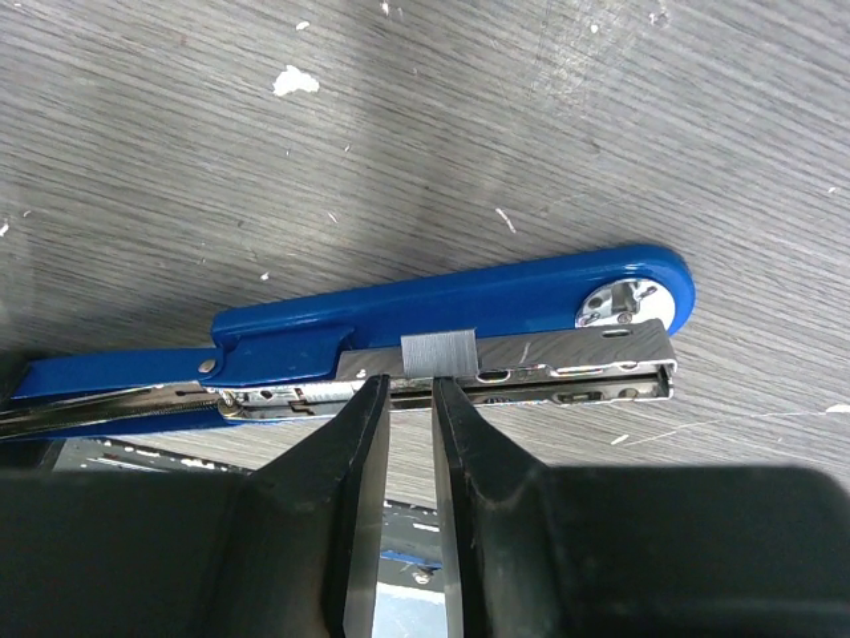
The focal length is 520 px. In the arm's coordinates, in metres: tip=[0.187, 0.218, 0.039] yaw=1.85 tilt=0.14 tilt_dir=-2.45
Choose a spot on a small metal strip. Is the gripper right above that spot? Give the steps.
Small metal strip: pixel (438, 352)
Where the gripper would land: (410, 387)
Error right in the image ~ 0.008 m
Error up in the image ~ 0.012 m
Image right, in the arm's axes = (cos(yaw), sin(yaw)) = (cos(1.85), sin(1.85)) = (-0.276, 0.961)
Image up, in the arm's axes = (-sin(yaw), cos(yaw)) = (-0.961, -0.276)
Move = error right * image right + error up * image up = 0.008 * (-0.276, 0.961) + 0.012 * (-0.961, -0.276) = (-0.014, 0.004) m
Goal = tip + move = (0.187, 0.218) + (-0.014, 0.004) = (0.173, 0.222) m
Distance to move = sqrt((-0.014)**2 + 0.004**2) = 0.015 m
Lined up (within 0.02 m)? 0.015 < 0.02, so yes
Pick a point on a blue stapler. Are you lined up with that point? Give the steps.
Blue stapler: pixel (565, 331)
Where the gripper would land: (410, 387)
Error right in the image ~ 0.042 m
Error up in the image ~ 0.015 m
Image right, in the arm's axes = (cos(yaw), sin(yaw)) = (cos(1.85), sin(1.85)) = (-0.276, 0.961)
Image up, in the arm's axes = (-sin(yaw), cos(yaw)) = (-0.961, -0.276)
Move = error right * image right + error up * image up = 0.042 * (-0.276, 0.961) + 0.015 * (-0.961, -0.276) = (-0.026, 0.036) m
Goal = tip + move = (0.187, 0.218) + (-0.026, 0.036) = (0.161, 0.254) m
Distance to move = sqrt((-0.026)**2 + 0.036**2) = 0.044 m
Lined up (within 0.02 m)? 0.044 >= 0.02, so no
